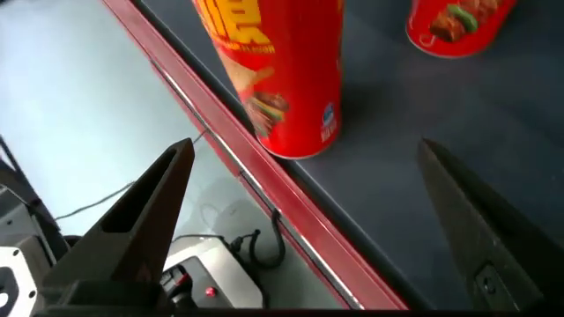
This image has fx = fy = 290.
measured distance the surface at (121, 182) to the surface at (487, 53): 1432 millimetres.
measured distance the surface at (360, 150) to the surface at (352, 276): 84 millimetres.
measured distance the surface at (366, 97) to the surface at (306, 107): 84 millimetres.
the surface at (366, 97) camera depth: 217 millimetres.
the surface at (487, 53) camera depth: 213 millimetres.
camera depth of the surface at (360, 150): 199 millimetres.
